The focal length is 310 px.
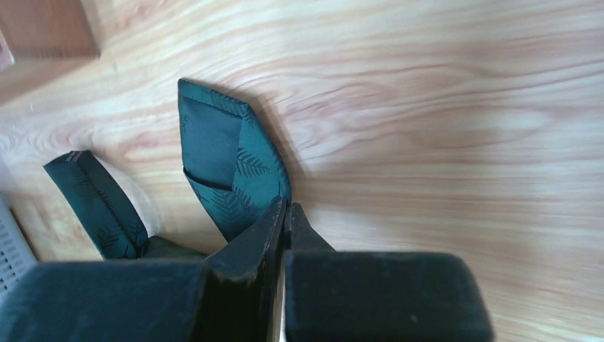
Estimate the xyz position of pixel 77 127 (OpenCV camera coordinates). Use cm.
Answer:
(-18.7, -3.5, 25.6)

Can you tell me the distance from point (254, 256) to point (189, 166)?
0.124 m

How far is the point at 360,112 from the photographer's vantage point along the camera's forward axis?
0.129m

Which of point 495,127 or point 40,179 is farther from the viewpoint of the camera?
point 40,179

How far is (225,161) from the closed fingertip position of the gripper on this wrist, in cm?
4.7

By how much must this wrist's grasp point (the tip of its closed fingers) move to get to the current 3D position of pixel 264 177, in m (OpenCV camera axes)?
(-0.012, -0.014, 0.011)

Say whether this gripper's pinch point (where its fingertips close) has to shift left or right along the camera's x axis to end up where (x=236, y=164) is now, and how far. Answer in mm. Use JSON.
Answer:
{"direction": "left", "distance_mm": 28}

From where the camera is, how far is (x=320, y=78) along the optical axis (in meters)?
0.133

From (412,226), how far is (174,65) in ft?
0.504

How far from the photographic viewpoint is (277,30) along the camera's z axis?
0.136 metres

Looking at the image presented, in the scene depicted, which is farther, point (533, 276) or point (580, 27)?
point (533, 276)

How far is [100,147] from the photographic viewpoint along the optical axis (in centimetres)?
24.7

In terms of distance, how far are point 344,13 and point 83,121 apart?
0.233 metres

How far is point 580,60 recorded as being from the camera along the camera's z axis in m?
0.090

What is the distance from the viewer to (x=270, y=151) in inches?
6.02

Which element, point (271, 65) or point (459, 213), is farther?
point (271, 65)

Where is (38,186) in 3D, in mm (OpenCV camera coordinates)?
(-300, 20, 347)

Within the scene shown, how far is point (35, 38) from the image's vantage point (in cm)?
17.7

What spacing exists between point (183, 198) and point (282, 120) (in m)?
0.106

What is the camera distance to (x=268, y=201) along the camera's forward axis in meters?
0.164

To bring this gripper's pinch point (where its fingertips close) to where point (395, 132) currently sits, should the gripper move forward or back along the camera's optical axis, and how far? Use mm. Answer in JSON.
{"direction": "back", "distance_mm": 25}

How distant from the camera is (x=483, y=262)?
12.4 cm

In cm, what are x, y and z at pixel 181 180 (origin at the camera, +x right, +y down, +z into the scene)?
(-7.9, 0.8, 20.7)

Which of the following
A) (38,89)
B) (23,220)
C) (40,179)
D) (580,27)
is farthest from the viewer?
(23,220)

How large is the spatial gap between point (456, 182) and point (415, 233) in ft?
0.098

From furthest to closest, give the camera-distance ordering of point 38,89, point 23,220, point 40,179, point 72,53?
1. point 23,220
2. point 40,179
3. point 38,89
4. point 72,53

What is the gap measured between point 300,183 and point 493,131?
8.7 centimetres
